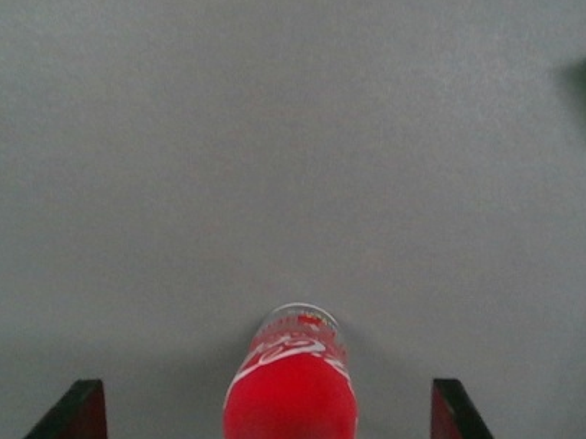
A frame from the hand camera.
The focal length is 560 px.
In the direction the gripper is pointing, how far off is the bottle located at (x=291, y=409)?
3.0 cm
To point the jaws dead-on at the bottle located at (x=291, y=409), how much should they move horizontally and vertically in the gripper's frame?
0.7 cm to the right and 2.2 cm down
